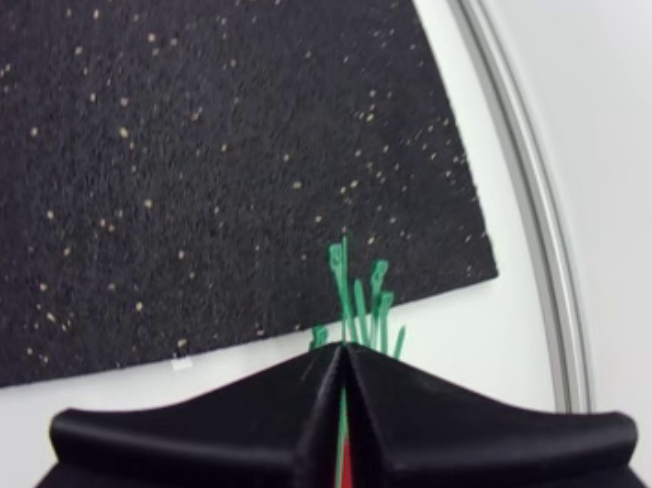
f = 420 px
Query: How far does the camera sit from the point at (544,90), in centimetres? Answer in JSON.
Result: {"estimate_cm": 44.5}
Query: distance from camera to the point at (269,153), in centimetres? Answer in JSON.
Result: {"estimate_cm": 32.3}
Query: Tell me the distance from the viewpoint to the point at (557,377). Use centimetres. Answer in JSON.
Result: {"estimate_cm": 43.4}
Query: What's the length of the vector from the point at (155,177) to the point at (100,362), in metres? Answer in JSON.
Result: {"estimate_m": 0.135}
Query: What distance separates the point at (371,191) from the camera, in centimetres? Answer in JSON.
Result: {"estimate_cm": 35.7}
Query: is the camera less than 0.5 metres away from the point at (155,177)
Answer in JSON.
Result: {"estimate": true}
